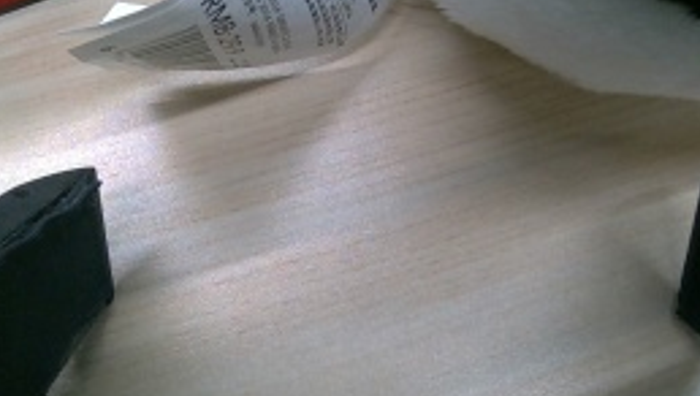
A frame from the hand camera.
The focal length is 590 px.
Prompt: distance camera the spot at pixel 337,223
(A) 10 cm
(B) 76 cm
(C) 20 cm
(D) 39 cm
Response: A

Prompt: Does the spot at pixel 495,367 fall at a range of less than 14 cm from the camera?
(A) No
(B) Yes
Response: B

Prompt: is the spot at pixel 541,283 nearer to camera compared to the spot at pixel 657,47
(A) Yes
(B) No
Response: B

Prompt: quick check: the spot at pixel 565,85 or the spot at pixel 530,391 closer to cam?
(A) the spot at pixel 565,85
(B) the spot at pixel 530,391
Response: B

